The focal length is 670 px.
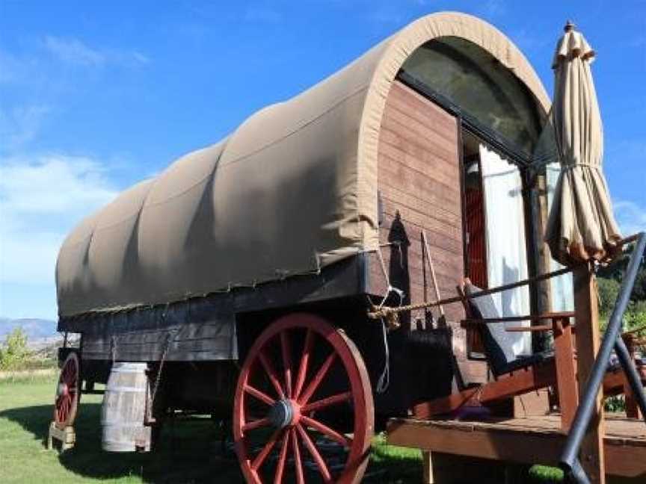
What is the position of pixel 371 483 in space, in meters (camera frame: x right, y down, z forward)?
(0.44, 2.22, 6.15)

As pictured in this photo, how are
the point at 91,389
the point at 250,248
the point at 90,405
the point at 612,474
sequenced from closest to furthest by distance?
1. the point at 612,474
2. the point at 250,248
3. the point at 91,389
4. the point at 90,405

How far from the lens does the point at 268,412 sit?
5117mm

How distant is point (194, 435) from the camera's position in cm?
1029

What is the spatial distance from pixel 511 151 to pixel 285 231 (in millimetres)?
3280

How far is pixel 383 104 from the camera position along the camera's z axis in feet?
15.3

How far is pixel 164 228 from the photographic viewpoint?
22.2 feet

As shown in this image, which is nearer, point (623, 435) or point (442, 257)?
point (623, 435)

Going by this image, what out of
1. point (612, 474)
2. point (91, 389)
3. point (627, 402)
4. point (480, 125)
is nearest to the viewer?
point (612, 474)

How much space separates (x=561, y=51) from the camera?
359 centimetres

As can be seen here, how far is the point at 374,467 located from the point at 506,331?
284 cm

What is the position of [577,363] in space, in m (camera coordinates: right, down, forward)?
(1.31, 0.62, 3.45)

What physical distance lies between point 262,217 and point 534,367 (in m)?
2.34

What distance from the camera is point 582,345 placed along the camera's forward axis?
336 centimetres

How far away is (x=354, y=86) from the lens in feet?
15.7

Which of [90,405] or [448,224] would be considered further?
[90,405]

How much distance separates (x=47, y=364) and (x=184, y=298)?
30493 millimetres

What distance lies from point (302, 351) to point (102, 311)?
403 cm

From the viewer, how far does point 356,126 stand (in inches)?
179

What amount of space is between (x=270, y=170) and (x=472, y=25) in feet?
7.17

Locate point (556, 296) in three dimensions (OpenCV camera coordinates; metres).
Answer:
(2.51, 0.59, 7.21)

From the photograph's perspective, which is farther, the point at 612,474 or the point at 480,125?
the point at 480,125

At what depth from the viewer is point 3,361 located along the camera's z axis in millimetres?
31828
